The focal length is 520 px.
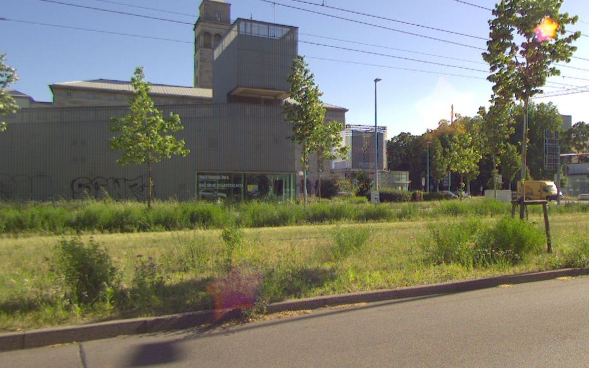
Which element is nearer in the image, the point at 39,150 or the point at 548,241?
the point at 548,241

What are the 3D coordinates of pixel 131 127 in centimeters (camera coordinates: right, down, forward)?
(-893, -305, 3053)

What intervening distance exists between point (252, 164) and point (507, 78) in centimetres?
2995

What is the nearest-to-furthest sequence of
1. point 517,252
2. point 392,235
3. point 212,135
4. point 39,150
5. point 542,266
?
point 542,266 < point 517,252 < point 392,235 < point 39,150 < point 212,135

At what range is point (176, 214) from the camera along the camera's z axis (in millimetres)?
16044

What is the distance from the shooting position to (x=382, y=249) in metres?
9.99

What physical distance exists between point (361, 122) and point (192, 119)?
27.3 m

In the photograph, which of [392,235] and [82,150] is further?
[82,150]

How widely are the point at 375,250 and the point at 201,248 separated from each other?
311cm

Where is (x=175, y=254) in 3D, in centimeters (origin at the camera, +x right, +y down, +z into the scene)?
(-196, 113, 903)

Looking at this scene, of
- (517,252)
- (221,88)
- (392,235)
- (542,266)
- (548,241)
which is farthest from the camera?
(221,88)

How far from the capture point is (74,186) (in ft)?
116

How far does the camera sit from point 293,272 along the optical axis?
7241 mm

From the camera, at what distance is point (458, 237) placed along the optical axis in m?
8.88

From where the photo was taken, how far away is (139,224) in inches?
612

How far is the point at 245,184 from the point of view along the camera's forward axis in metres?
39.0

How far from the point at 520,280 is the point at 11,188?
3397 cm

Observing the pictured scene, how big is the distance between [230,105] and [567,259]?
1281 inches

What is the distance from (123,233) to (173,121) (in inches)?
1003

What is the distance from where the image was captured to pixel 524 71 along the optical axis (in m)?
9.81

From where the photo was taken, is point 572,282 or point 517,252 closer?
point 572,282

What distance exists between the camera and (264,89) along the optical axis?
4230 cm

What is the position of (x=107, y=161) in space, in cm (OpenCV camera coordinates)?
(-1208, -142, 3602)
